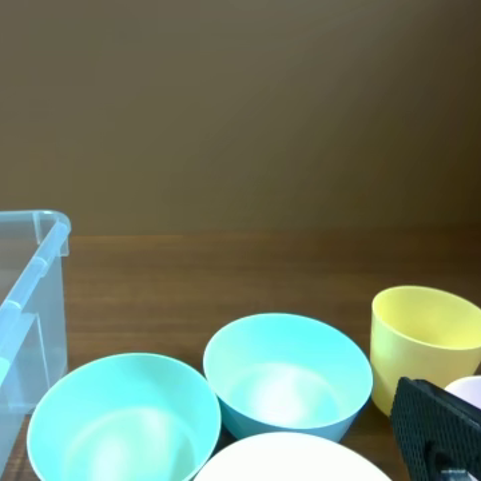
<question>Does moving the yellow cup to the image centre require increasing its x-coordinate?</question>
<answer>No.</answer>
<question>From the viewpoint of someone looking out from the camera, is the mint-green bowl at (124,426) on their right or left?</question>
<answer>Left.</answer>
